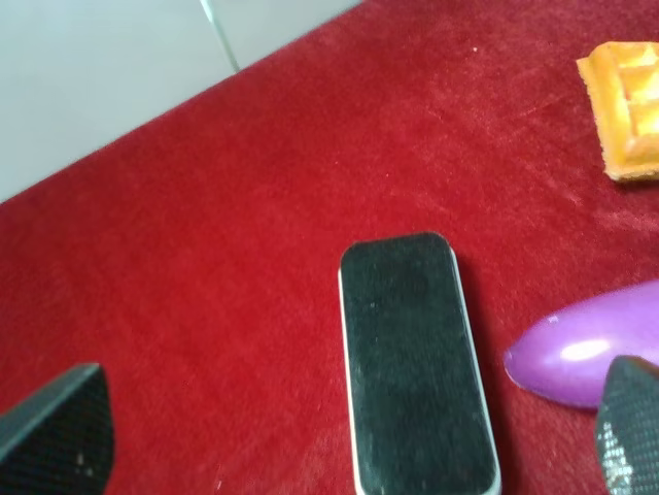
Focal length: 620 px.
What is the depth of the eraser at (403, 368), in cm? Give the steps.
Physical size ≈ 6.3 cm
Endpoints: (346, 373), (477, 362)
Size in the image = √((477 - 346)² + (373 - 362)²) = 131 px
Distance from the camera = focal length × physical size / size in the image = 620 × 6.3 / 131 = 29.8 cm
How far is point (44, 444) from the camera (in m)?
0.099
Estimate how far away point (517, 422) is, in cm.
30.1
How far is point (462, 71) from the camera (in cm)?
47.6
